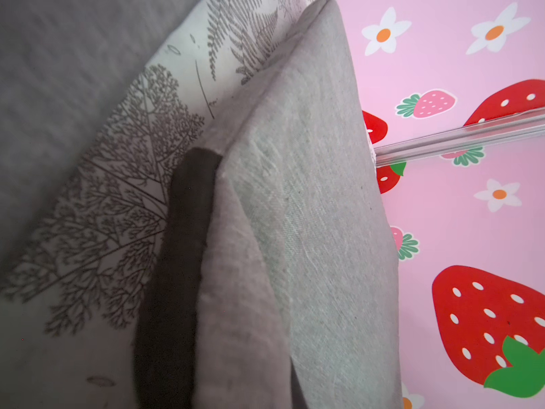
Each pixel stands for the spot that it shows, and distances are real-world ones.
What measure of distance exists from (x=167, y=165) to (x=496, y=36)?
0.493m

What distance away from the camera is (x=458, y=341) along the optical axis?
0.399 m

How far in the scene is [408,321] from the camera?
44.6cm

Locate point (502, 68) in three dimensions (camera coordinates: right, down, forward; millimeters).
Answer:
(366, -203, 386)

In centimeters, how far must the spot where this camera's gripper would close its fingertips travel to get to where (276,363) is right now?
4.4

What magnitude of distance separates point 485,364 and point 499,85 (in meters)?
0.436

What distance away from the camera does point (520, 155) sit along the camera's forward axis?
0.454 m

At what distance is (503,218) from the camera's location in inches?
17.00

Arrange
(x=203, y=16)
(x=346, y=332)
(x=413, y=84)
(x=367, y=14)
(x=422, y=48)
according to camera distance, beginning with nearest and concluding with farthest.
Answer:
1. (x=203, y=16)
2. (x=346, y=332)
3. (x=367, y=14)
4. (x=422, y=48)
5. (x=413, y=84)

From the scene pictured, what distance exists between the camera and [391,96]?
0.450m

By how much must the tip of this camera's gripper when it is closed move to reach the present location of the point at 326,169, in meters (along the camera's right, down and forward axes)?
(0.032, -0.071, 0.030)

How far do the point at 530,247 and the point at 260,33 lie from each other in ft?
1.751

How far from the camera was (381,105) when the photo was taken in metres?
0.469

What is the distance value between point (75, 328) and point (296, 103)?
10.0 centimetres

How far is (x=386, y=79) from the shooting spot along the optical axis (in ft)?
1.374

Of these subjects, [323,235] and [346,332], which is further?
[346,332]

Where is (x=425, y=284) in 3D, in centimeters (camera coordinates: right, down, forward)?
(29.9, 14.7, 45.4)

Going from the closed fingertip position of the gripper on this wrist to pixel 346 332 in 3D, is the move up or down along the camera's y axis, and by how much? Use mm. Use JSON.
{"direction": "down", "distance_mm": 18}

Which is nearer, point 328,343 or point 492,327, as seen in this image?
point 328,343

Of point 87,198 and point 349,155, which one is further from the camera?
point 349,155

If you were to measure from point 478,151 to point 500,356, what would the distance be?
13.97 inches

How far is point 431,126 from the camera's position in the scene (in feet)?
1.663

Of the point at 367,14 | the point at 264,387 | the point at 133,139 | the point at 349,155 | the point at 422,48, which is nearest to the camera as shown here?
the point at 264,387

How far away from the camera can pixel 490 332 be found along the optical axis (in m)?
0.384

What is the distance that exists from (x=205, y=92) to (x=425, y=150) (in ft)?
1.848

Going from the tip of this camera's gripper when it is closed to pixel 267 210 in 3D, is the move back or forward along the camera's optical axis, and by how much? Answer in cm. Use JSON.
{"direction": "back", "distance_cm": 2.5}

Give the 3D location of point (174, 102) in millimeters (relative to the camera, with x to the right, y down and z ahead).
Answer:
(-40, -39, 93)
